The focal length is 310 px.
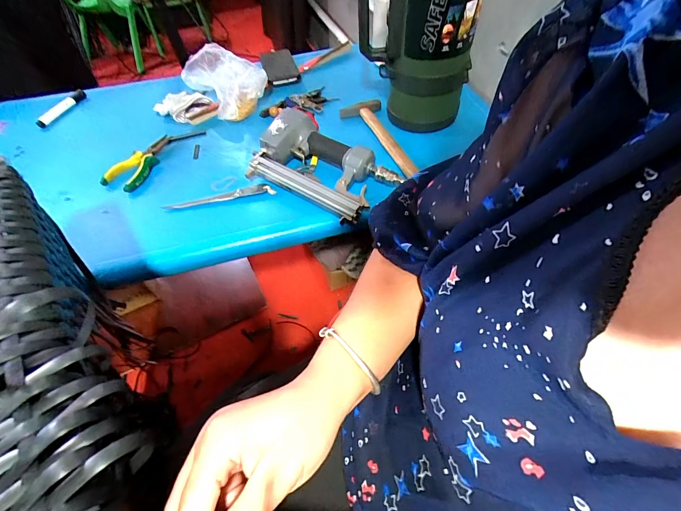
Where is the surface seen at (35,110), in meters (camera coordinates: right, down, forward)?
(-0.690, -0.328, 0.704)

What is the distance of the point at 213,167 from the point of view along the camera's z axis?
60.7 centimetres

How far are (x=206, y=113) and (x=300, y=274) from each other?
0.569 metres

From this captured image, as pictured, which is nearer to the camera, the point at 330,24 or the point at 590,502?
the point at 590,502

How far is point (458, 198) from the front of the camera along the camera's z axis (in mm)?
257

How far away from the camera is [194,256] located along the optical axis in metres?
0.483

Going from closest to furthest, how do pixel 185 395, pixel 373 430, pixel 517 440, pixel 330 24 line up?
1. pixel 517 440
2. pixel 373 430
3. pixel 185 395
4. pixel 330 24

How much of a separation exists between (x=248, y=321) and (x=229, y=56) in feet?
2.257

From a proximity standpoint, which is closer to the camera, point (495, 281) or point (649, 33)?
point (649, 33)

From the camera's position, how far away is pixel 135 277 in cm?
47.1

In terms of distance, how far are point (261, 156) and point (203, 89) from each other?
13.20 inches

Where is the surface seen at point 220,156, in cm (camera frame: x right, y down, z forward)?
(-24.3, -19.9, 63.0)

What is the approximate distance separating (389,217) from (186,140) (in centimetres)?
53.4

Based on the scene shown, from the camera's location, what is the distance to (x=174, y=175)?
1.943 ft

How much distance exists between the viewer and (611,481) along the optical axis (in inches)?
5.14

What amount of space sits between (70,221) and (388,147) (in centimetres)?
57.0

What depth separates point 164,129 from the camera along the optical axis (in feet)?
2.227

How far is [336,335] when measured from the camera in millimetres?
247

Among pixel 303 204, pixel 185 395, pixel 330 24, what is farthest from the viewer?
pixel 330 24

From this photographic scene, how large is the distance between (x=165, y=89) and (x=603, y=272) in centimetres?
95.1

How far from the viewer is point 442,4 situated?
455 millimetres

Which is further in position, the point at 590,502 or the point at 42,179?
the point at 42,179

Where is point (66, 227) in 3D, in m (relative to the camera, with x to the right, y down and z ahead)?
(-0.456, -0.046, 0.517)
